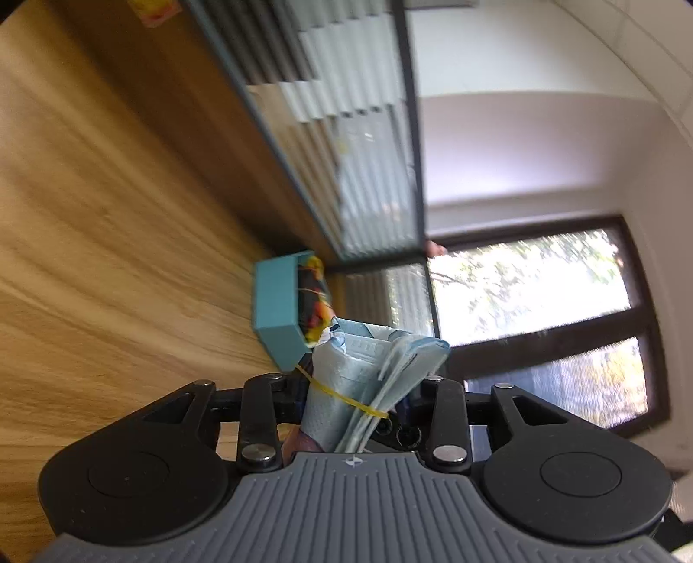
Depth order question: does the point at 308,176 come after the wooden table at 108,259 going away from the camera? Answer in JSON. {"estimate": true}
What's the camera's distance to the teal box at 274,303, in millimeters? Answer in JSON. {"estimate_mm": 605}
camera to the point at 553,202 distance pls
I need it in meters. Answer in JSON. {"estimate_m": 1.77}
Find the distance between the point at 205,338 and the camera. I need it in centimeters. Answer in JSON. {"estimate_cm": 44}
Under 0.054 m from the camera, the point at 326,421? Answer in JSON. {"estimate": false}
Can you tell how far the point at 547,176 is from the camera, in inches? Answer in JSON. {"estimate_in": 63}
